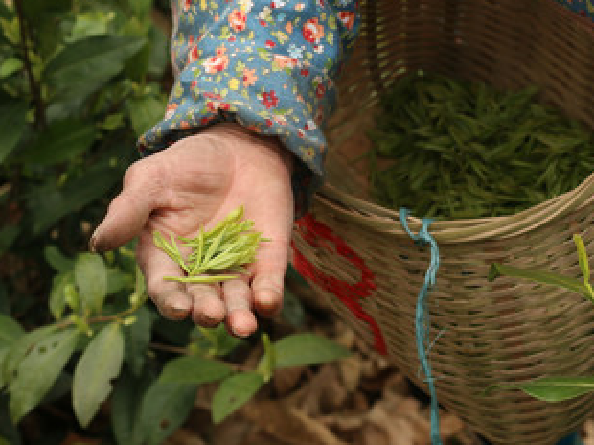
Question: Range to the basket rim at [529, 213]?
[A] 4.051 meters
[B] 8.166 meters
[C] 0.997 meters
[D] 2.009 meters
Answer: [C]

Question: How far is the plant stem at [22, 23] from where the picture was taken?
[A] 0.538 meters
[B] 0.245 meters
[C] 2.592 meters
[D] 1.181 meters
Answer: [D]

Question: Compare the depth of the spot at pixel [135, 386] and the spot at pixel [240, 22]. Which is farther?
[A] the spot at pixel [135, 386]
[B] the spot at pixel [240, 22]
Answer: [A]

